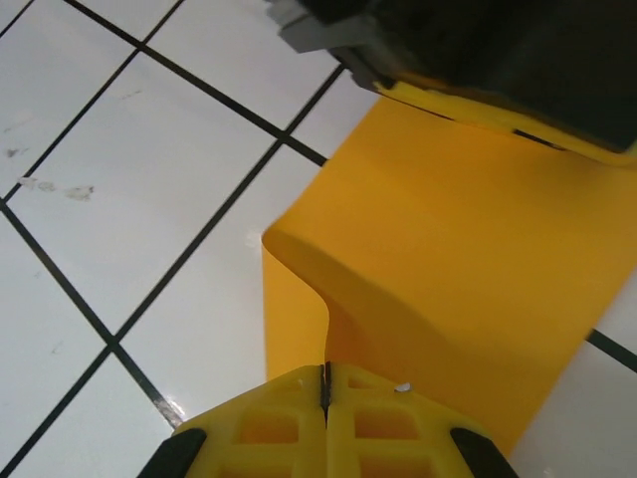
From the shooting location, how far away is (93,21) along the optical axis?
20.7 cm

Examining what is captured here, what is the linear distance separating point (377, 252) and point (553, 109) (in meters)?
0.070

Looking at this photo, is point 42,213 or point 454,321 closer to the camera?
point 454,321

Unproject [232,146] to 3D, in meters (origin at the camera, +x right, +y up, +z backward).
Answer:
(-0.034, 0.038, -0.157)

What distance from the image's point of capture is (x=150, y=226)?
156 mm

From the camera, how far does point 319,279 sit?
13.0cm

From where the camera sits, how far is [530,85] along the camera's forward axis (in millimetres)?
62

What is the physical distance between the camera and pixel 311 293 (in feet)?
0.425

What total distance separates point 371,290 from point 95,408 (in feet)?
0.351

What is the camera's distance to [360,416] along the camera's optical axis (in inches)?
2.74

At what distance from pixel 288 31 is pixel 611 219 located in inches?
4.12

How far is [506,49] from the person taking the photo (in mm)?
61

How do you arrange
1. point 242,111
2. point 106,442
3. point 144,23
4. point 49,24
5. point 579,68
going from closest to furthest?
point 579,68 < point 106,442 < point 242,111 < point 144,23 < point 49,24

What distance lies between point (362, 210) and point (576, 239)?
0.064 metres

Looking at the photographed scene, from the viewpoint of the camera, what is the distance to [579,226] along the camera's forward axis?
113mm

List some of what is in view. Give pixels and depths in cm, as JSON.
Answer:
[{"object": "sheet", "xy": [468, 259], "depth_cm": 11.9}]

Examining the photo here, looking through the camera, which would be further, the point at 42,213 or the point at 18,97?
the point at 18,97

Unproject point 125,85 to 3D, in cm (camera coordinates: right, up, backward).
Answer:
(-9.1, 7.5, -18.5)
